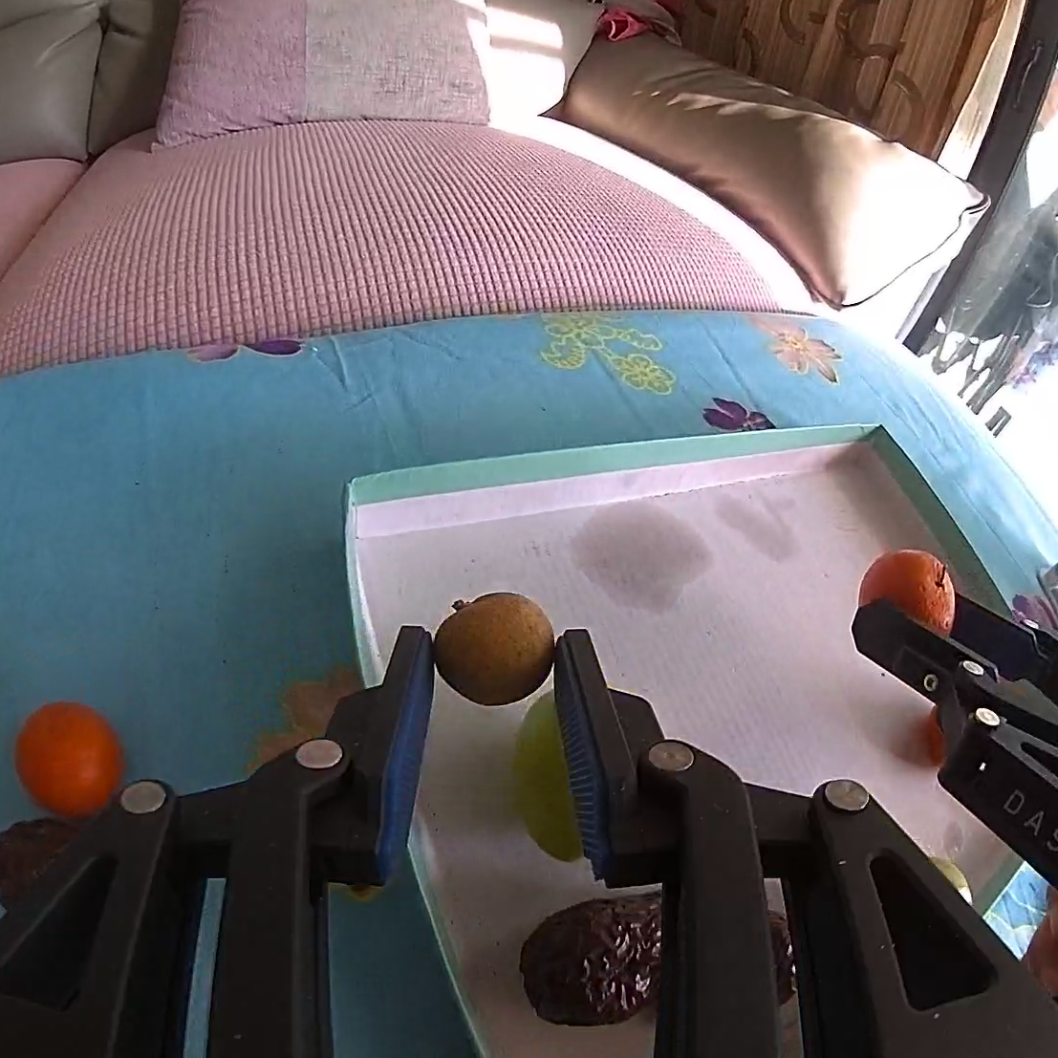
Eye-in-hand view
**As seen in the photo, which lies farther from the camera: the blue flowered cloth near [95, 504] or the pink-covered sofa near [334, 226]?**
the pink-covered sofa

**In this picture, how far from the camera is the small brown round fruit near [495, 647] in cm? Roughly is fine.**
11 centimetres

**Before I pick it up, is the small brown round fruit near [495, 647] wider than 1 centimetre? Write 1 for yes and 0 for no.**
1

